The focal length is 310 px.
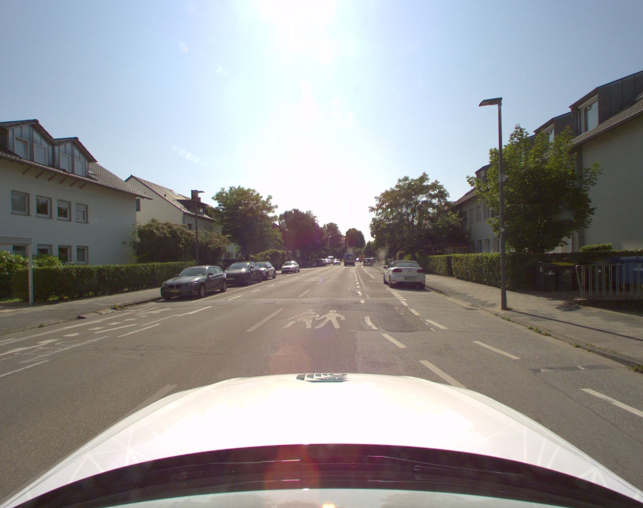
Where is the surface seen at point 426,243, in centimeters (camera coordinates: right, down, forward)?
(1035, -97, 3100)

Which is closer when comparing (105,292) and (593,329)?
(593,329)

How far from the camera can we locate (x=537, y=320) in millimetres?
7202

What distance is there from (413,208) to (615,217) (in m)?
19.6

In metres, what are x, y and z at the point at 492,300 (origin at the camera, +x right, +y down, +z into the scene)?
(5.77, 1.57, 10.60)

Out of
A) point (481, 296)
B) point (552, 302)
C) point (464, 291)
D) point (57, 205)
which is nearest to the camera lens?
point (552, 302)

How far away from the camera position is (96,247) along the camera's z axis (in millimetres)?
21274

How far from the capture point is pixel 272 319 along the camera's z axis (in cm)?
752

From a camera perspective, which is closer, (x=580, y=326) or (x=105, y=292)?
(x=580, y=326)

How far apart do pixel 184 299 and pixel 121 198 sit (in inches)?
621

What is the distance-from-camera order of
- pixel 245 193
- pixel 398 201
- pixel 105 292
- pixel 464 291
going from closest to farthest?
1. pixel 464 291
2. pixel 105 292
3. pixel 398 201
4. pixel 245 193

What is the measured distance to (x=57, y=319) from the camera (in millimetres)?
9110

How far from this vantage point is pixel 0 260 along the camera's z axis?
1325 cm

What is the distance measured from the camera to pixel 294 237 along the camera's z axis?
64.1 m

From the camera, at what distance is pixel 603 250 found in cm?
1186

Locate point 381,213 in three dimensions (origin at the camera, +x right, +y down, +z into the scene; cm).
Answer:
(720, -480, 3726)

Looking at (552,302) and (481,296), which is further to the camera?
(481,296)

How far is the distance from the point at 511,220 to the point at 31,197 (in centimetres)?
2427

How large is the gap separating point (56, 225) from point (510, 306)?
23.6m

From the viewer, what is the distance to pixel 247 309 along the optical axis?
9.47m

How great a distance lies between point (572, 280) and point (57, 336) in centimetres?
1571

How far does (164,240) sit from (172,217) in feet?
30.1

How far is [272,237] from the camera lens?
38.4m
